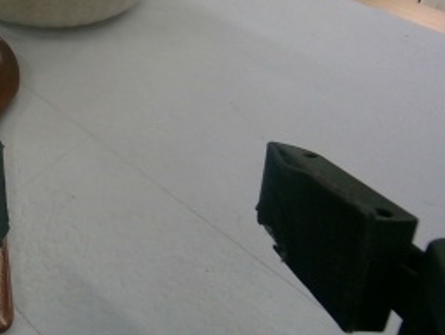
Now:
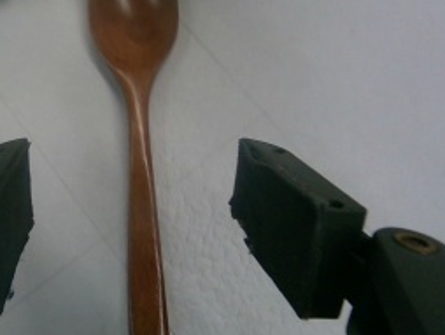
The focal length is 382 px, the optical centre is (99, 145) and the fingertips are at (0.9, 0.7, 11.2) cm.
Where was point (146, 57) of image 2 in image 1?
out of view
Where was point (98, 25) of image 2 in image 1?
out of view
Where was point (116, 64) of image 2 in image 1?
out of view
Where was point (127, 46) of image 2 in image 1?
out of view
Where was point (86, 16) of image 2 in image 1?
out of view
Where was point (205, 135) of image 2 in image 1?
[46, 152]
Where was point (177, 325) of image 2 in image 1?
[23, 303]
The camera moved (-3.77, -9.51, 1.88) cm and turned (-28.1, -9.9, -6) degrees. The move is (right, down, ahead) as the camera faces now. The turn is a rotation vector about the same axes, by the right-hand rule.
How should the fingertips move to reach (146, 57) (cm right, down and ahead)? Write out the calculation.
Match in image 1: out of view, so can't triangulate
Depth by eye ≈ 17.3 cm
Right of the camera = (x - centre x) · depth / focal length = (146 - 99) · 17.3 / 382 = 2.1 cm
Down from the camera = (y - centre y) · depth / focal length = (57 - 145) · 17.3 / 382 = -4.0 cm
Offset = (right, down, depth) - fingertips = (2.1, -4.0, 17.3) - (0.9, 0.7, 11.2) = (1.2, -4.7, 6.1) cm
Between the fingers? no
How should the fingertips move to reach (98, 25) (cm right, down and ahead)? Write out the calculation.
Match in image 1: out of view, so can't triangulate
Depth by eye ≈ 17.5 cm
Right of the camera = (x - centre x) · depth / focal length = (98 - 99) · 17.5 / 382 = 0.0 cm
Down from the camera = (y - centre y) · depth / focal length = (25 - 145) · 17.5 / 382 = -5.5 cm
Offset = (right, down, depth) - fingertips = (0.0, -5.5, 17.5) - (0.9, 0.7, 11.2) = (-0.9, -6.2, 6.3) cm
Between the fingers? no
